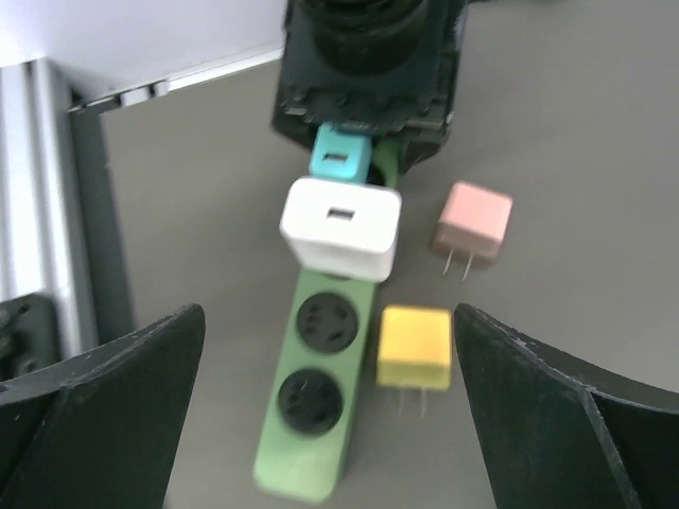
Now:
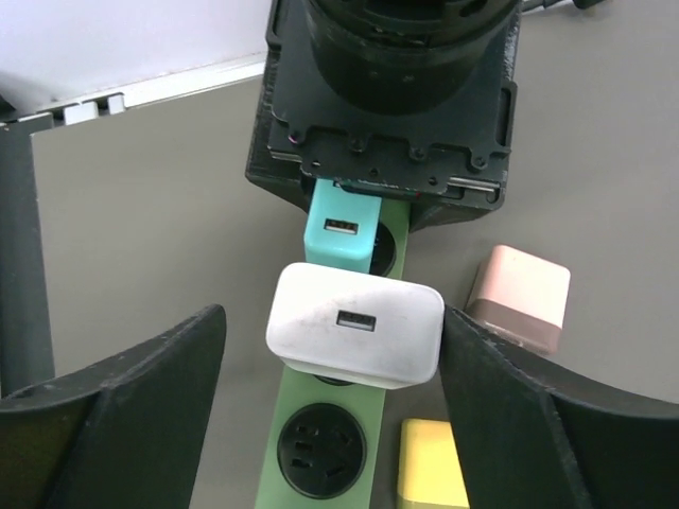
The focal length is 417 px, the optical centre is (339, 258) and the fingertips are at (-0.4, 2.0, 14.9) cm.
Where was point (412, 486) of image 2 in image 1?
[386, 346]
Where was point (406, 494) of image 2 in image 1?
[383, 353]
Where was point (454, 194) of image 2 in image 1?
[413, 133]
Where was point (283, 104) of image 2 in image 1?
[291, 74]
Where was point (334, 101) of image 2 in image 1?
[325, 69]
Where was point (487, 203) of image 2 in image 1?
[438, 138]
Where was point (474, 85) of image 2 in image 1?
[420, 52]
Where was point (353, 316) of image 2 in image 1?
[339, 211]
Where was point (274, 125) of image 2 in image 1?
[286, 90]
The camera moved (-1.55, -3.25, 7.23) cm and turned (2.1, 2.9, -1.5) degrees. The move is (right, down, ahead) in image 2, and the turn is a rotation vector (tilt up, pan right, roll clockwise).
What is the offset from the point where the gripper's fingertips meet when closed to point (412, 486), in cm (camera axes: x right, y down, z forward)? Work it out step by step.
Same point in image 1: (386, 346)
Lens distortion: small
Without the rotation = (386, 346) rotated by (-2.1, -2.9, 1.5) degrees = (363, 363)
Parallax in y = 363 - 486 = -123 px
Pixels from centre = 363 - 258 = 105 px
Depth = (focal length * move down - pixels from centre * move ahead) / parallax = (417 * (-3.25) - 105 * 7.23) / (-123) = (-1355.25 - 759.15) / (-123) = -2114.4 / (-123) = 17.2 cm
Right of the camera = (x - centre x) * depth / focal length = (412 - 339) * 17.2 / 417 = 3.0 cm
Down from the camera = (y - centre y) * depth / focal length = (486 - 258) * 17.2 / 417 = 9.4 cm
Offset = (right, down, depth) - fingertips = (3.0, 9.4, 17.2) - (-0.4, 2.0, 14.9) = (3.4, 7.4, 2.3) cm
Between the fingers? no
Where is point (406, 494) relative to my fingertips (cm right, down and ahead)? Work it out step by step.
Same point in image 1: (383, 353)
Lens distortion: small
Without the rotation = (383, 353) rotated by (-2.1, -2.9, 1.5) degrees = (359, 370)
Parallax in y = 370 - 494 = -124 px
Pixels from centre = 370 - 258 = 112 px
Depth = (focal length * move down - pixels from centre * move ahead) / parallax = (417 * (-3.25) - 112 * 7.23) / (-124) = (-1355.25 - 809.76) / (-124) = -2165.01 / (-124) = 17.5 cm
Right of the camera ≈ 2.9 cm
Down from the camera ≈ 10.1 cm
Offset = (right, down, depth) - fingertips = (2.9, 10.1, 17.5) - (-0.4, 2.0, 14.9) = (3.3, 8.1, 2.6) cm
Between the fingers? no
